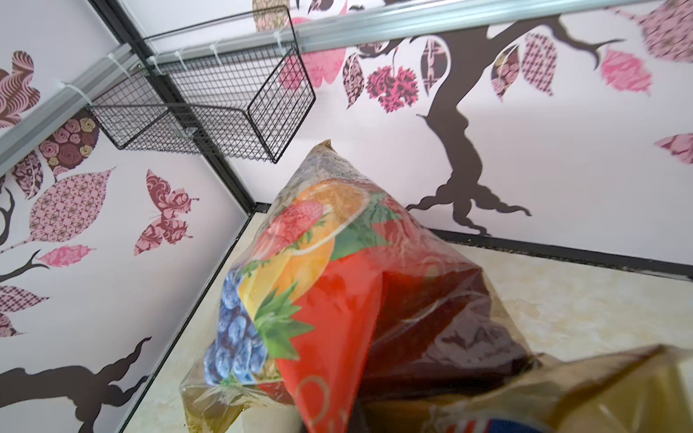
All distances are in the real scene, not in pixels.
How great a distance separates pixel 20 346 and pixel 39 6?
1.627 ft

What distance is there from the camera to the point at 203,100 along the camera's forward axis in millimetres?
614

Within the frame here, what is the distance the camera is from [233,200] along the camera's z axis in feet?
2.769

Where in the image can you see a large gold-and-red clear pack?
(332, 296)

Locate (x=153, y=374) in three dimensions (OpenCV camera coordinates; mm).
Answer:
(-431, 329, 649)

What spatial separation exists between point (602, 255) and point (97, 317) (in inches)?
38.01

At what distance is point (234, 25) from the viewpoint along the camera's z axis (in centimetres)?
48.4

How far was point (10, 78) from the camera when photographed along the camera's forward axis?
40.8 centimetres

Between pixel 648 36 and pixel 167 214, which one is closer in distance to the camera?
pixel 648 36

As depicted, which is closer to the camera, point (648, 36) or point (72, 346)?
point (648, 36)

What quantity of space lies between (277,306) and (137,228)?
67.2 cm

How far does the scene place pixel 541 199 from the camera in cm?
55.3

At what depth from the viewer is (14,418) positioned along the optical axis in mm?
468

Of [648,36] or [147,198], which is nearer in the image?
[648,36]

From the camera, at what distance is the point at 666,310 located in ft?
1.589

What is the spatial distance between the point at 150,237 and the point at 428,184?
1.977ft

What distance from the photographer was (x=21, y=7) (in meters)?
0.407

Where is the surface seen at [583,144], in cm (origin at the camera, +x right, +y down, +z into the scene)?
(34.8, -9.9, 46.0)
